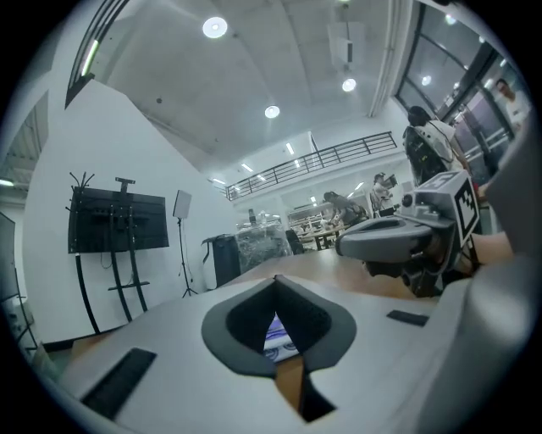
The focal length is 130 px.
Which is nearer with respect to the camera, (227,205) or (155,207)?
(155,207)

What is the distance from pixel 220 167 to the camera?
7165mm

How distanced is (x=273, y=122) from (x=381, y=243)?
647.3 cm

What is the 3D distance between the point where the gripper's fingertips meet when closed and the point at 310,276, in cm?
36.1

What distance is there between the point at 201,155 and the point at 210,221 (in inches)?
202.15

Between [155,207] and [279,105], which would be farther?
[279,105]

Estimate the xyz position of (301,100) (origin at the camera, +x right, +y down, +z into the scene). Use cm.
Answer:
(115.1, -461.3, 410.2)

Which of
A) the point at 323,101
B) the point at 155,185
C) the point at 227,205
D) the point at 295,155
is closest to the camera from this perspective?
the point at 155,185

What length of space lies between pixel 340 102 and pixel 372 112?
1561mm

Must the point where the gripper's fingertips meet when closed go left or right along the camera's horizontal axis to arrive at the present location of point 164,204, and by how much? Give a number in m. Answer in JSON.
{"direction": "left", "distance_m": 1.530}

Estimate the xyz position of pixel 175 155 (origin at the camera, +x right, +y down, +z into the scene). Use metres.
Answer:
(-1.961, -1.184, 2.074)

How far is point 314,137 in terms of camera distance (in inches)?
227.24

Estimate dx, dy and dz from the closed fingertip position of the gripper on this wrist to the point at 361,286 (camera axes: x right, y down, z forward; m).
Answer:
(0.211, 0.126, 0.148)

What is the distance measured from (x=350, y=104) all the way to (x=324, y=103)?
1.231 m

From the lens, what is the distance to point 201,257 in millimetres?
2199

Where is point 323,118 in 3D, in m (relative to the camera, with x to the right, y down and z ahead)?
(2.335, -4.530, 4.974)

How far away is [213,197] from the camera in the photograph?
303.6 cm

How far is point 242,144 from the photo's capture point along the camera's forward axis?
594.8 cm

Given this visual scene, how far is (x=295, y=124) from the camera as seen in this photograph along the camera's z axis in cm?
525.5

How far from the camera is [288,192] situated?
4.909 metres

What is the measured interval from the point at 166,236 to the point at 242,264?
1.101 m

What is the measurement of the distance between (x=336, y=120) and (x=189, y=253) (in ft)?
25.167

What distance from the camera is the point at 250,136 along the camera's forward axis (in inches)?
218.50

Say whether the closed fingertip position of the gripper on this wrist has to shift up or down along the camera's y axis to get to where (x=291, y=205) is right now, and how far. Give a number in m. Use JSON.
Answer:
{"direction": "up", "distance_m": 0.438}

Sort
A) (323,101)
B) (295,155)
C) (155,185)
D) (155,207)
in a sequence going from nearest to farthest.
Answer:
(155,207)
(155,185)
(323,101)
(295,155)

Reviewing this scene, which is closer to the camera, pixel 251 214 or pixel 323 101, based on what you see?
pixel 251 214

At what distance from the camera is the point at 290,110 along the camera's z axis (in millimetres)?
4545
